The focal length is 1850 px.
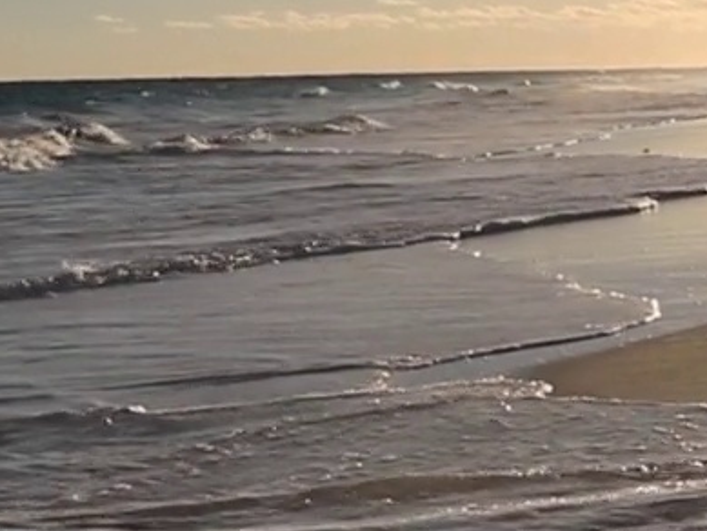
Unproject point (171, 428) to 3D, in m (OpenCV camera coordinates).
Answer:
(-0.73, 0.65, 7.48)

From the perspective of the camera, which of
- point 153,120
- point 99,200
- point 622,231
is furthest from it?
point 153,120

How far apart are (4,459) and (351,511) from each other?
1722mm

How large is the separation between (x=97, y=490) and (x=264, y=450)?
0.81 meters

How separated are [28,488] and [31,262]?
8.21 meters

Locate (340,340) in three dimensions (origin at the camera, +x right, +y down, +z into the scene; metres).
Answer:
(-0.07, 0.40, 9.89)

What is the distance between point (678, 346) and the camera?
905cm

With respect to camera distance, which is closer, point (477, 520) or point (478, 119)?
point (477, 520)

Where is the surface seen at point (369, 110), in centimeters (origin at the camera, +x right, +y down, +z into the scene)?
(57, -548, 6538)

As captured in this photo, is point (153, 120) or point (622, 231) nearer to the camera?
point (622, 231)

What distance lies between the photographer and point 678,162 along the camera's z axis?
24.6 m

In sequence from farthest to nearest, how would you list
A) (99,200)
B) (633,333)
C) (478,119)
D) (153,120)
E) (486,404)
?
(153,120) → (478,119) → (99,200) → (633,333) → (486,404)

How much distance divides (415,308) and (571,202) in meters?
7.77

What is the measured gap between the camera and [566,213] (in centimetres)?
1725

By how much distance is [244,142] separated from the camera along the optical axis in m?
40.0

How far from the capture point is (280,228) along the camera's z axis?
16.9m

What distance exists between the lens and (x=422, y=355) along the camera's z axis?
364 inches

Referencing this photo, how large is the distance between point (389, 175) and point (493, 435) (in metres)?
17.8

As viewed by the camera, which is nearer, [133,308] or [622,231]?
[133,308]

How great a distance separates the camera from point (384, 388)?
325 inches

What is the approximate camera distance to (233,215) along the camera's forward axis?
1877 centimetres

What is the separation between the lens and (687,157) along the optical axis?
84.8 feet

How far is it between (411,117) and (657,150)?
89.0ft
